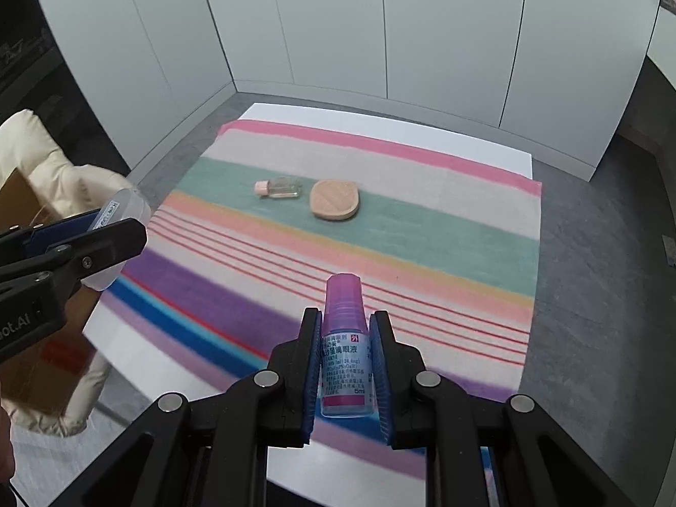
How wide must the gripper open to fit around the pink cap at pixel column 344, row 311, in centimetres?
I'd say 1.4 centimetres.
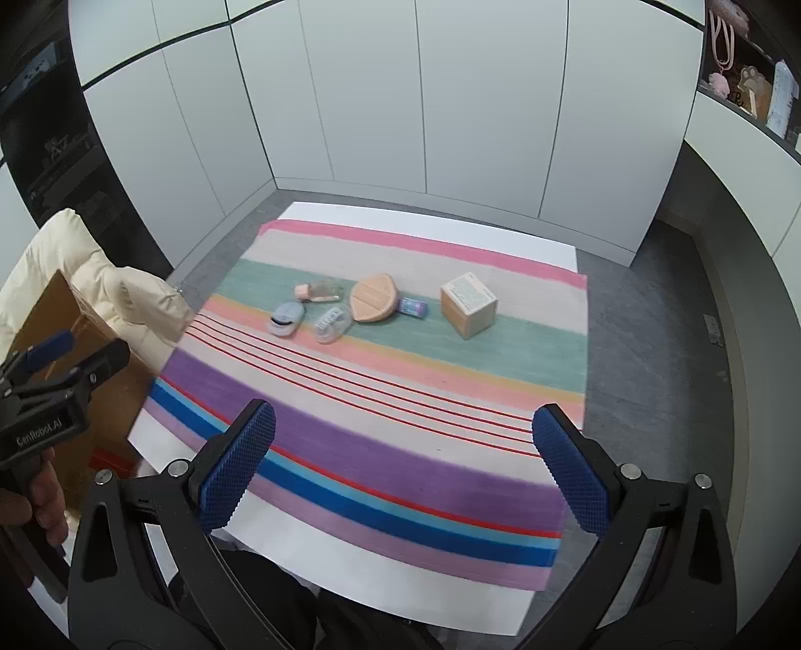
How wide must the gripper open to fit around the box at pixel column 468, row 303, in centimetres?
I'd say 7.1 centimetres.
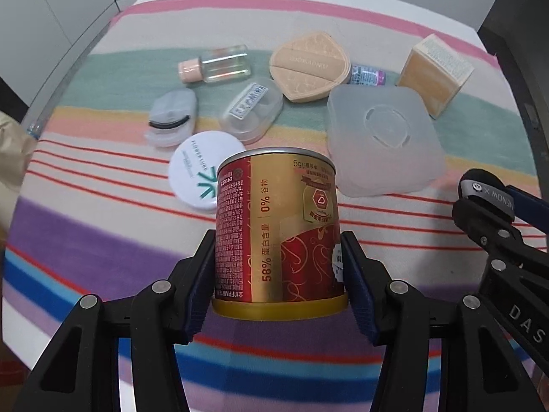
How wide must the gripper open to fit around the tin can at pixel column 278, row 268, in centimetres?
I'd say 4.6 centimetres.
